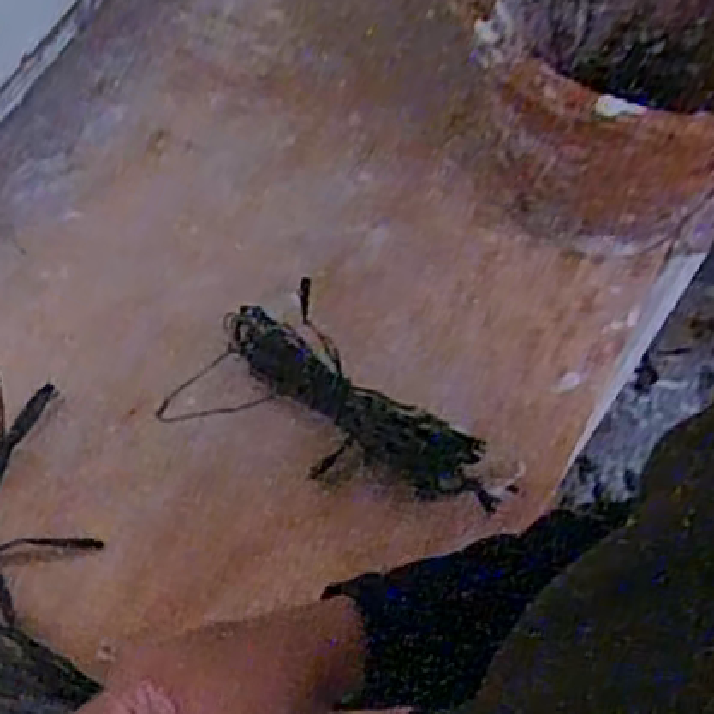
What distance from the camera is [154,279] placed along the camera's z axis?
74.5cm

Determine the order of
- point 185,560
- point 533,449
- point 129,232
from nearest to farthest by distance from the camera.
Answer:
1. point 185,560
2. point 533,449
3. point 129,232

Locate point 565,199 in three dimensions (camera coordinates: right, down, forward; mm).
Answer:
(140, -104, 763)

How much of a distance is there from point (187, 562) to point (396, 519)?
0.440ft

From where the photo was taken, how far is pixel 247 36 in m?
0.892

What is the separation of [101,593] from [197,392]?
0.488 feet

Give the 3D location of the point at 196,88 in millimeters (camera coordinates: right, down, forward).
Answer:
(-130, -210, 853)

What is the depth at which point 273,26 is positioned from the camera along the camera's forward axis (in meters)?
0.909

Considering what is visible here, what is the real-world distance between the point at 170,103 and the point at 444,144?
21.5 cm

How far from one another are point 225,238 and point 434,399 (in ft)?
0.672

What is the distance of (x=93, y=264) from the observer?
750mm

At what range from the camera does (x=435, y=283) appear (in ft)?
2.569

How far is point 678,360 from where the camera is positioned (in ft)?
5.454

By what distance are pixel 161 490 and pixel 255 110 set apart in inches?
13.94

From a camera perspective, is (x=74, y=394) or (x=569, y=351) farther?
(x=569, y=351)

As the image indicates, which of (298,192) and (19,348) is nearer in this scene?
(19,348)

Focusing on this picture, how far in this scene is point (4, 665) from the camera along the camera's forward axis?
542 millimetres

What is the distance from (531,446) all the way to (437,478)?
2.74 inches

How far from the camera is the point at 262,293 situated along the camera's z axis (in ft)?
2.505

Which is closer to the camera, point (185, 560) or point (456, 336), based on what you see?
point (185, 560)

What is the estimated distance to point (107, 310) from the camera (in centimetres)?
72.5

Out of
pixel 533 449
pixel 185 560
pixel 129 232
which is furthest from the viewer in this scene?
pixel 129 232

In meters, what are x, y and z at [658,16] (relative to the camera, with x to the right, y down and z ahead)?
(0.213, -0.240, 0.834)
